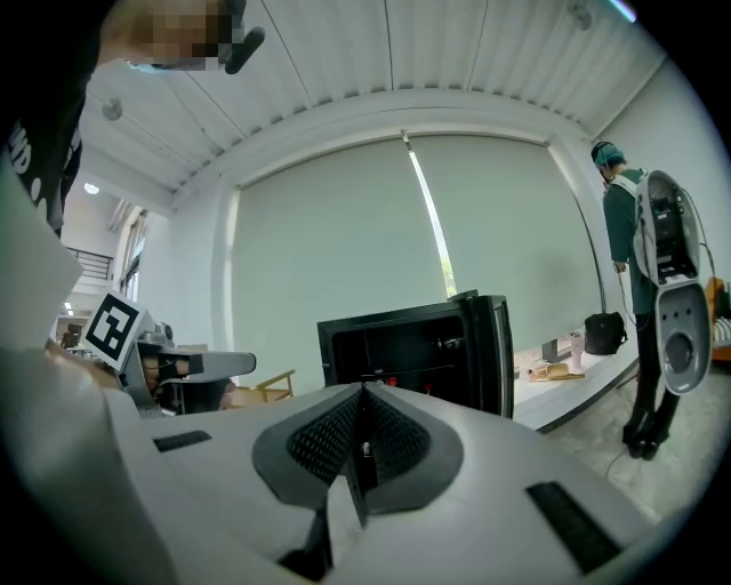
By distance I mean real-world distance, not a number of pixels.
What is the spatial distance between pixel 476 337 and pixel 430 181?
1.296 m

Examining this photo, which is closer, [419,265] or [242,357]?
[242,357]

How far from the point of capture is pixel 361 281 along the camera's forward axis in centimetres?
114.0

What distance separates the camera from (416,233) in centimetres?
112.2

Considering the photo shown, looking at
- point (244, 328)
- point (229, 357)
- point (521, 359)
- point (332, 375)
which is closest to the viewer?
point (229, 357)

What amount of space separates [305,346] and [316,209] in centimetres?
104.1

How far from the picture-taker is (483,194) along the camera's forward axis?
1079 mm

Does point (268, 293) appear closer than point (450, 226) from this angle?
No

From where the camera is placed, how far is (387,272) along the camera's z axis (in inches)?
44.19

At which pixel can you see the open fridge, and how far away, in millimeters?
[423, 342], 653 millimeters

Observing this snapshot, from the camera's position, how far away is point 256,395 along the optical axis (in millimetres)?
885

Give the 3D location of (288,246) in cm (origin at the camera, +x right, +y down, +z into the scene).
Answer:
(-61.4, -37.4, 124.7)

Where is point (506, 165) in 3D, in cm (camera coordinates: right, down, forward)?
(125.0, -116.1, 107.3)

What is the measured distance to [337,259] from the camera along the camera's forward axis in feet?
3.865

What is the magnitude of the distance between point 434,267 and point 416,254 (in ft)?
0.496

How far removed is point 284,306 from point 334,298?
0.391 metres

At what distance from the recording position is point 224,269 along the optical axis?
125.7cm

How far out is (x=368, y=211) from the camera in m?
1.185
